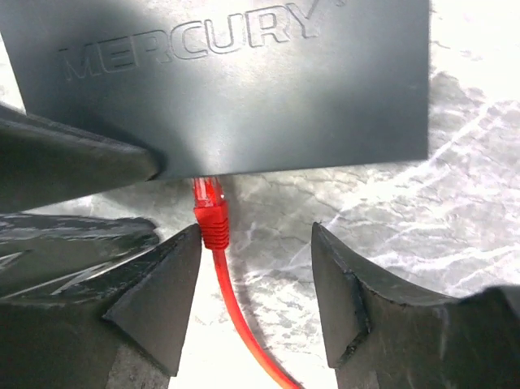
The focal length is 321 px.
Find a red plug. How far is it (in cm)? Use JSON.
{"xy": [208, 203], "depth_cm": 14.0}
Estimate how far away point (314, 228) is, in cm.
14.2
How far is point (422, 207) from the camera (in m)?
0.138
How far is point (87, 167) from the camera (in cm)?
11.6
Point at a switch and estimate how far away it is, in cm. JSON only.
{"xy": [244, 90], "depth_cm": 11.4}
